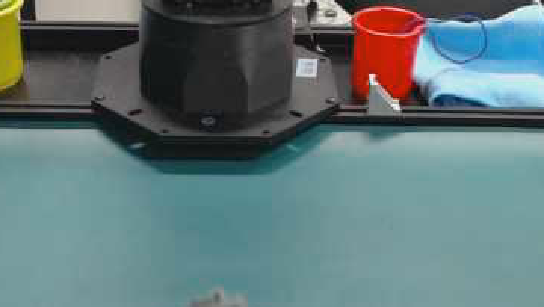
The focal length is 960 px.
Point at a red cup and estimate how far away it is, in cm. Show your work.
Position in the image: (386, 49)
Opposite edges: (352, 52), (414, 52)
Size in the image = 414 − 352 = 62 px
Physical size ≈ 5.7 cm
Depth = focal length × physical size / size in the image = 960 × 5.7 / 62 = 88.3 cm
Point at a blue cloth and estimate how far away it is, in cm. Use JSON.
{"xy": [500, 56], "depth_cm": 95.8}
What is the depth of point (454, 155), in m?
0.821
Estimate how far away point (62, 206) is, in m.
0.726
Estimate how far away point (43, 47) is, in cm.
100.2
